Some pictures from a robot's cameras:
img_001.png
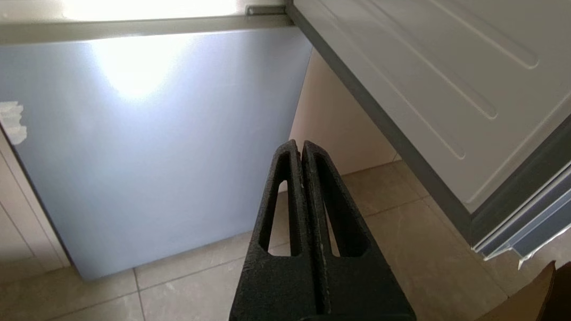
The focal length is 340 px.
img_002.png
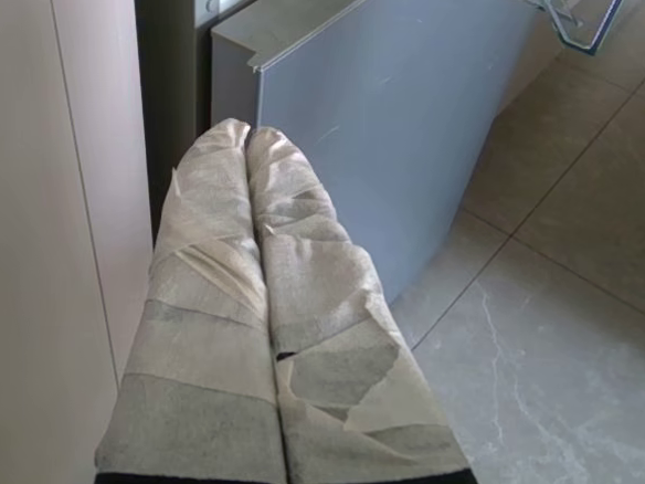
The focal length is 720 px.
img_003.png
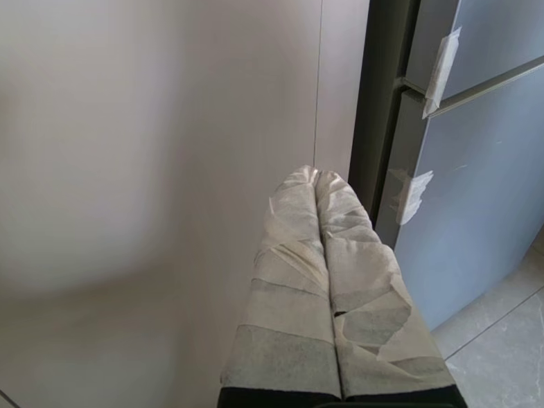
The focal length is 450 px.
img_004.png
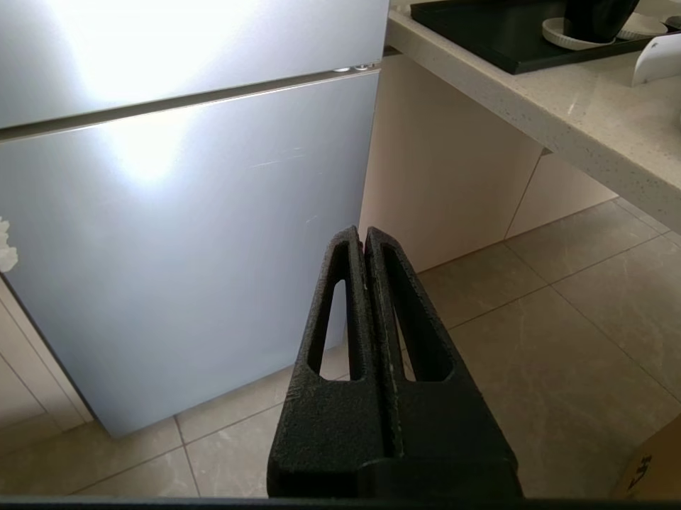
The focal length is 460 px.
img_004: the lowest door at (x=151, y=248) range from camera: 736 millimetres
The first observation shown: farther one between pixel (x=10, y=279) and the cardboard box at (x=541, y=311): pixel (x=10, y=279)
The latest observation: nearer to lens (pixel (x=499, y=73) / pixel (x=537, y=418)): pixel (x=499, y=73)
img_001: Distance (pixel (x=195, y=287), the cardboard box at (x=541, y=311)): 918 millimetres
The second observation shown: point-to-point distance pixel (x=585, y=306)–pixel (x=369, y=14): 976 millimetres
